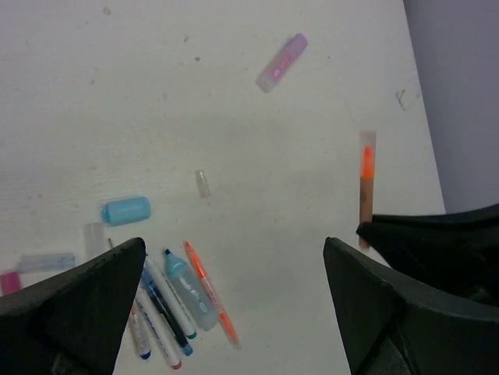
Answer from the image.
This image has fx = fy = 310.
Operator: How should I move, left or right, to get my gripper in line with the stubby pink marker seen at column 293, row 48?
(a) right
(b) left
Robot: (a) right
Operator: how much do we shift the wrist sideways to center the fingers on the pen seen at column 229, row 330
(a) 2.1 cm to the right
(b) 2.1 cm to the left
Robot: (b) 2.1 cm to the left
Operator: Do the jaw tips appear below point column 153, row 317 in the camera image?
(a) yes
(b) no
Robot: (b) no
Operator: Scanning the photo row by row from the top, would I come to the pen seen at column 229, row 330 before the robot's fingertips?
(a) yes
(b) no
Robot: (b) no
